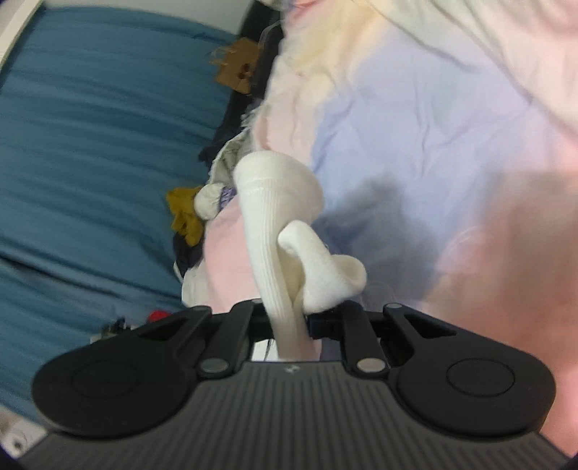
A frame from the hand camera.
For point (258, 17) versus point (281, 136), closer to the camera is point (281, 136).
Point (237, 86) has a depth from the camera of 123 cm.
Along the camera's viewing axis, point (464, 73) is 15 cm out.
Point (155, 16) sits 112 cm from the camera.
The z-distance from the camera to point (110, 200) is 128 cm.
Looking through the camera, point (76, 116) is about 111 cm away.
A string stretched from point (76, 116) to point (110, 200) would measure 59 cm.
